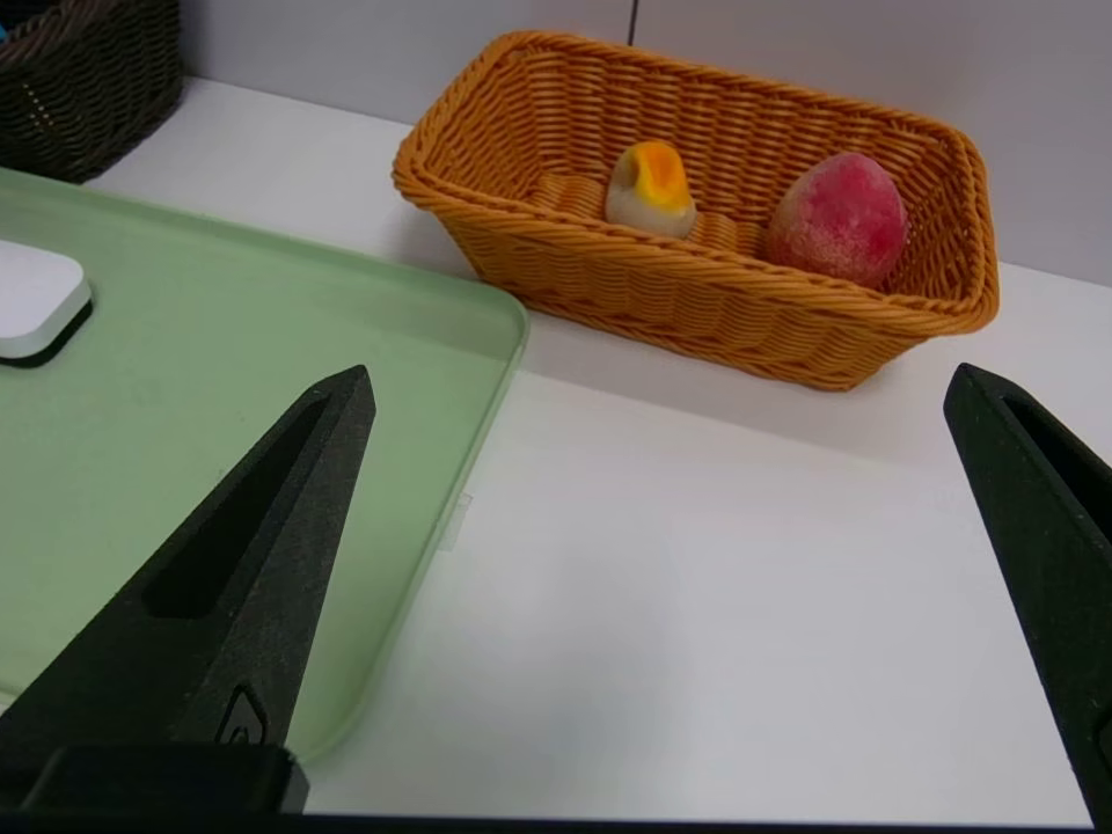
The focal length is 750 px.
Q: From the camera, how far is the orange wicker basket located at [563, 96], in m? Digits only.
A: 0.48
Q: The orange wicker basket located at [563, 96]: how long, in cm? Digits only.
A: 29
